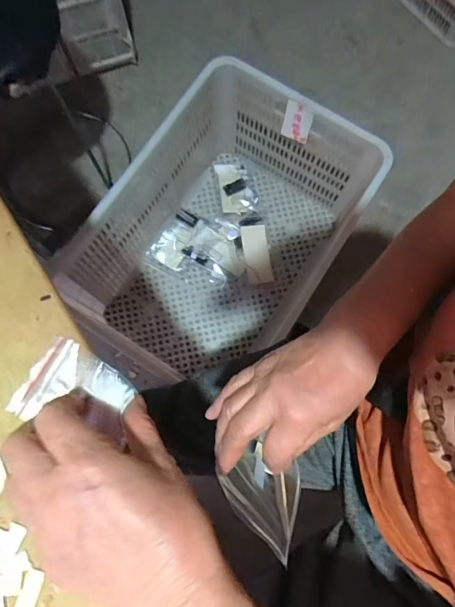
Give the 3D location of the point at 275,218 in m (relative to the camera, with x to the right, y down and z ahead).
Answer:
(0.130, -0.230, 1.123)

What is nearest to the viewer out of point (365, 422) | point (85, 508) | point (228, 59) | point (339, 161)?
point (85, 508)

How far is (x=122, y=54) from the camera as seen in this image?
1.17 m

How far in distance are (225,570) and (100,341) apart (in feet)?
1.83

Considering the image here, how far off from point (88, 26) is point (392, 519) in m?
1.25

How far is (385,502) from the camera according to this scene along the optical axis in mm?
378

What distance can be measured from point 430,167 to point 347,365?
1113 millimetres

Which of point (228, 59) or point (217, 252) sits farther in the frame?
point (217, 252)

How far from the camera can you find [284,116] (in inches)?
35.15

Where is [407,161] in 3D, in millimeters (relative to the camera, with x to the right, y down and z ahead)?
(519, -408, 1195)

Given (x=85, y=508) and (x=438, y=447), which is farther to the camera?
(x=438, y=447)

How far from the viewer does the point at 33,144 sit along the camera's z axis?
1.03 metres

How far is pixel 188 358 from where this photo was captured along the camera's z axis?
40.61 inches

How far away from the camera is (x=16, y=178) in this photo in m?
1.06

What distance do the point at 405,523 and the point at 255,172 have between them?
97.3 cm

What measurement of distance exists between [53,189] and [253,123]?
0.55 metres

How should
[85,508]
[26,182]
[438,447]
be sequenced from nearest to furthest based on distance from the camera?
[85,508], [438,447], [26,182]

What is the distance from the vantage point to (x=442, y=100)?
121.6 cm

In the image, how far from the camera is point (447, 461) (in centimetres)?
29.1

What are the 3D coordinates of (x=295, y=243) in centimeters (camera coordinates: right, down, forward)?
(18.4, -16.1, 112.1)

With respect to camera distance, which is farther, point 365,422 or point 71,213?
point 71,213

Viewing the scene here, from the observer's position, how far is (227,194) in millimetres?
1121

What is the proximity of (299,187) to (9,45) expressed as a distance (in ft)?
2.41
